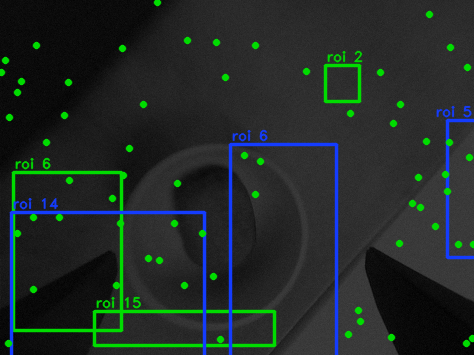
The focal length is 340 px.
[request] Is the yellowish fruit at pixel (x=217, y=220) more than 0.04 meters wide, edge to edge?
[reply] yep
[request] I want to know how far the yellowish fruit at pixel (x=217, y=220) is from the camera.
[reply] 0.231 meters
